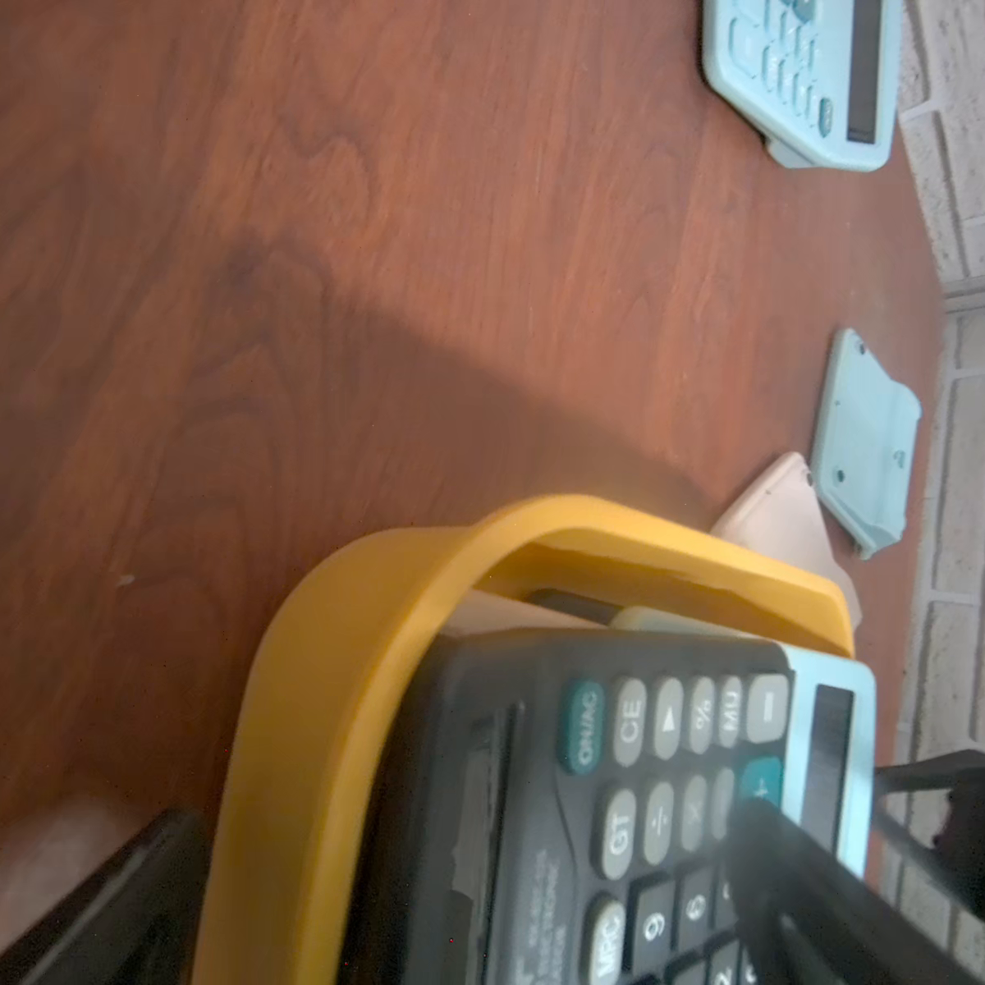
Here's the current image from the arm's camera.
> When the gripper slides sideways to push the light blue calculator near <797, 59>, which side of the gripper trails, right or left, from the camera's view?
left
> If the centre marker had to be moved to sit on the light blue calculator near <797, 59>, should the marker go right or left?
right
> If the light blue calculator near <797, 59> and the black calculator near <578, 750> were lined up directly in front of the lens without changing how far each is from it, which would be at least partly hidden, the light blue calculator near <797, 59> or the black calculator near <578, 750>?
the light blue calculator
